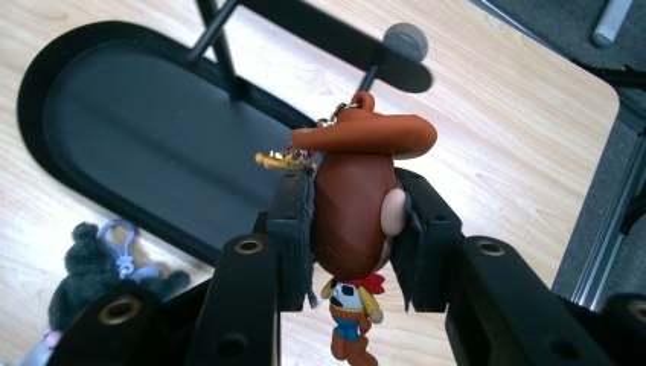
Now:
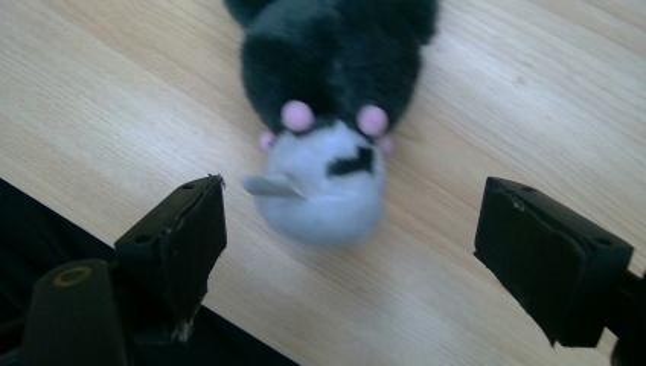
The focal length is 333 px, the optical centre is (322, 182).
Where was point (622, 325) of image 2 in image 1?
on the gripper
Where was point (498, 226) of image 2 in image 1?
on the gripper
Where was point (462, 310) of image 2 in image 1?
out of view
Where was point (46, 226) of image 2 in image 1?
out of view
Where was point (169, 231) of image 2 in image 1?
on the gripper
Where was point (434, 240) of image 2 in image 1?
out of view
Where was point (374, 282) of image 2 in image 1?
out of view
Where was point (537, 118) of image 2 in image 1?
out of view
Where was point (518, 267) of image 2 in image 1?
on the gripper
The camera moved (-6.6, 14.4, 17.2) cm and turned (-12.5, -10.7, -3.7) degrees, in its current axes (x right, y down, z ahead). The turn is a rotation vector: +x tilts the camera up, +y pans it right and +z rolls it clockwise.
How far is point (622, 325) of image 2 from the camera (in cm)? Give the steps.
Match in image 1: it moves with the camera, so can't triangulate
Depth: about 6.3 cm
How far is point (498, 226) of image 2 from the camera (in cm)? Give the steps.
Match in image 1: it moves with the camera, so can't triangulate
Depth: about 8.9 cm
